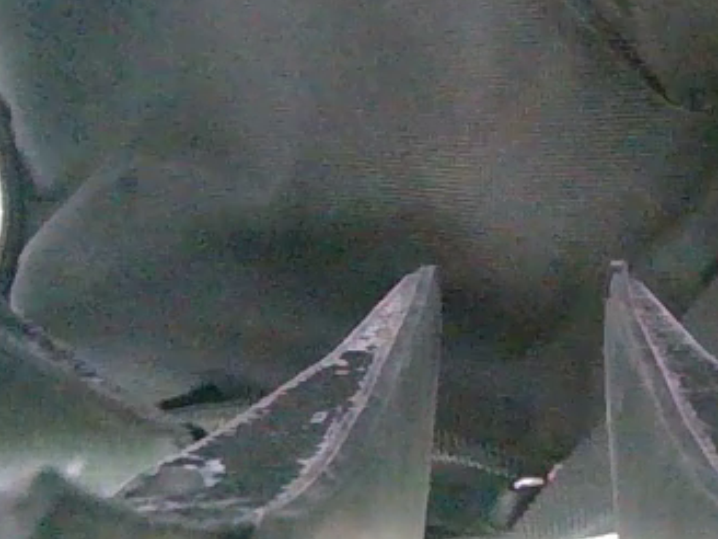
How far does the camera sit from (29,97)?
0.300m

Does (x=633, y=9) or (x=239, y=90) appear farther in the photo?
(x=239, y=90)

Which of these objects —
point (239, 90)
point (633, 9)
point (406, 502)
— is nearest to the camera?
point (406, 502)

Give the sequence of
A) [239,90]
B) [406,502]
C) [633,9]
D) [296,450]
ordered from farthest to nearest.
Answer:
[239,90], [633,9], [406,502], [296,450]

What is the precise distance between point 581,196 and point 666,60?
3.2 centimetres

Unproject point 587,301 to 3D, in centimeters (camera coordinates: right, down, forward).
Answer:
(4.7, 0.7, 19.0)

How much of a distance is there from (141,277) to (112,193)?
26 mm

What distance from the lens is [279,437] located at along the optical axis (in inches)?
3.51

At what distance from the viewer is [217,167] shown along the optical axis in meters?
0.246

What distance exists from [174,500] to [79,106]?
23.2 centimetres

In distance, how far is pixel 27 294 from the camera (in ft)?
0.980

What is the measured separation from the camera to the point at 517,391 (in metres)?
0.205

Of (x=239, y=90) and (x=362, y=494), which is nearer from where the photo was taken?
(x=362, y=494)

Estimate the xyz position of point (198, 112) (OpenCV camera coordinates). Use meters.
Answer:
(-0.040, -0.040, 0.249)

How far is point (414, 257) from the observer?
0.208m

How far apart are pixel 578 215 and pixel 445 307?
1.54 inches

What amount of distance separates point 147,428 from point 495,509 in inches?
2.80

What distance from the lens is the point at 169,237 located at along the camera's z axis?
260 mm

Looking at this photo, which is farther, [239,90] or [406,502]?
[239,90]

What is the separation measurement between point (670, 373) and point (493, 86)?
0.323ft

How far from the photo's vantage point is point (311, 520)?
0.069 meters

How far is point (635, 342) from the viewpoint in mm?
117

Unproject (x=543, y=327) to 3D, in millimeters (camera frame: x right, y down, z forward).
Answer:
(39, 12, 198)
